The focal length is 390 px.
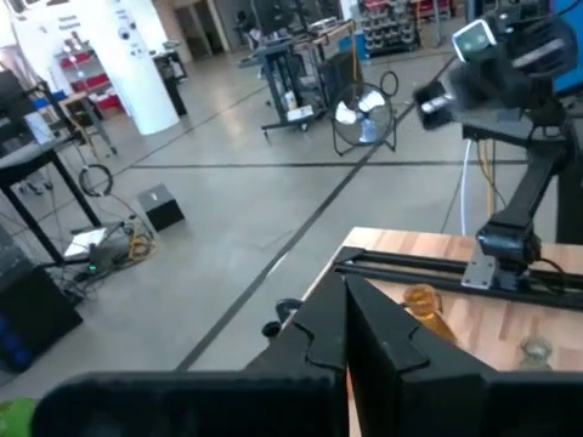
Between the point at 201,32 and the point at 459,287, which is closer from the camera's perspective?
the point at 459,287

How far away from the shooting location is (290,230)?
2.957m

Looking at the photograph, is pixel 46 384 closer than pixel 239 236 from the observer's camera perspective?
Yes

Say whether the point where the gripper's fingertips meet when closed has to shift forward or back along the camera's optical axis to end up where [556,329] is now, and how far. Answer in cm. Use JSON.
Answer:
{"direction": "forward", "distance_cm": 52.5}

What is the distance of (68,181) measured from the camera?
3.423 metres

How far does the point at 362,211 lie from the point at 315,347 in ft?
9.426

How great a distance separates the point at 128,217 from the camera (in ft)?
12.419

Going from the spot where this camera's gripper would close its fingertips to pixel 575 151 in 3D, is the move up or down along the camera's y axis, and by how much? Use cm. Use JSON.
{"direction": "up", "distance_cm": 14.9}

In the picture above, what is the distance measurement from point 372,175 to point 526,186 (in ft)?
8.743

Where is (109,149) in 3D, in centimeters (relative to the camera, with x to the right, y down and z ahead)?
(-277.7, -105.1, 612.5)

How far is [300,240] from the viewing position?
109.85 inches

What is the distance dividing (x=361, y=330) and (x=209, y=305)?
8.242 ft

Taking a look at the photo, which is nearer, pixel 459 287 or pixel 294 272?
pixel 459 287

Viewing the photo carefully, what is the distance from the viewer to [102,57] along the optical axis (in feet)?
18.626

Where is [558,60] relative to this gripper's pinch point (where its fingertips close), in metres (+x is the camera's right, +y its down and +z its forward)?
(0.285, -0.198, 0.317)

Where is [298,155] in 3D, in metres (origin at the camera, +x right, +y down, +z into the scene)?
(0.073, -0.657, 4.151)

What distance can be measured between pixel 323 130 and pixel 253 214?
1.781m

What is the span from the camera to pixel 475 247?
85.1 cm

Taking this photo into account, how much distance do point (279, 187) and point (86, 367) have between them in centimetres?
205.8

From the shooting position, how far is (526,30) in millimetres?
439

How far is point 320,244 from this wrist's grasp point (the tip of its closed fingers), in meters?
2.593

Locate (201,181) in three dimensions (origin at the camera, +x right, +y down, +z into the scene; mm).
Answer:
(-972, -399, 4289)

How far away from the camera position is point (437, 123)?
0.538m

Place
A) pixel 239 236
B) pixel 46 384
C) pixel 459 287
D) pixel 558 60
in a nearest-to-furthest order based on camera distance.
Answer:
pixel 558 60 → pixel 459 287 → pixel 46 384 → pixel 239 236

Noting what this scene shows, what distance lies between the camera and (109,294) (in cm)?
292.6

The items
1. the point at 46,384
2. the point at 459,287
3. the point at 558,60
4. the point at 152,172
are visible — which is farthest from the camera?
the point at 152,172

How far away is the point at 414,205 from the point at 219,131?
371.6 cm
